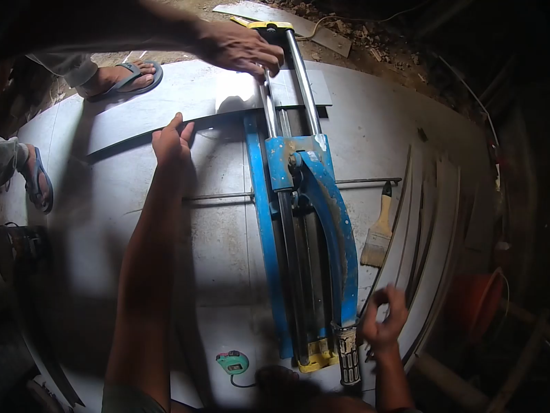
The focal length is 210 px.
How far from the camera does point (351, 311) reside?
0.799 ft

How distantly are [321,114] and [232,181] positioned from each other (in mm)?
267

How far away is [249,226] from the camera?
434 millimetres

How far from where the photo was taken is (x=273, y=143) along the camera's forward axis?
34.1cm

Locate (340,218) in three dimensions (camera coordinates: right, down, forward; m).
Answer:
(0.079, 0.013, 0.248)

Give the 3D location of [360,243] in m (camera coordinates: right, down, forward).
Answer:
(0.207, 0.087, 0.479)

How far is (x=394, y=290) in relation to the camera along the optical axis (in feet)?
0.839

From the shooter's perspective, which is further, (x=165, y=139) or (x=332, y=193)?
(x=165, y=139)

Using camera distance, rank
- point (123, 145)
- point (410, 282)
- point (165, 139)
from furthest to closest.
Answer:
point (410, 282) → point (123, 145) → point (165, 139)

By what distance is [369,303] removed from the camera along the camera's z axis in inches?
12.01

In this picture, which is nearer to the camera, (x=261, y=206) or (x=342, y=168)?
(x=261, y=206)

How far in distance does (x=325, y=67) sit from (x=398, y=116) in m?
0.262

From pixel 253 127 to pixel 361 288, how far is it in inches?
18.02

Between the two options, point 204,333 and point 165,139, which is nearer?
point 165,139

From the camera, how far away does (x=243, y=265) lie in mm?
431

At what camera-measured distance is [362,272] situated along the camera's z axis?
0.482 meters

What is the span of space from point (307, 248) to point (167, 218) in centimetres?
27.7

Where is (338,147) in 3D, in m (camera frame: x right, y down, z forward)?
(0.151, -0.140, 0.474)

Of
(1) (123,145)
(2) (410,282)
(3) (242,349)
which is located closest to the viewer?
(1) (123,145)

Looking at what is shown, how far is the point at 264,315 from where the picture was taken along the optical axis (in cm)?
43.6

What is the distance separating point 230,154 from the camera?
1.417ft

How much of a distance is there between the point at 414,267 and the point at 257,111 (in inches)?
21.75

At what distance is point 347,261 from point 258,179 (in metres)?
0.241
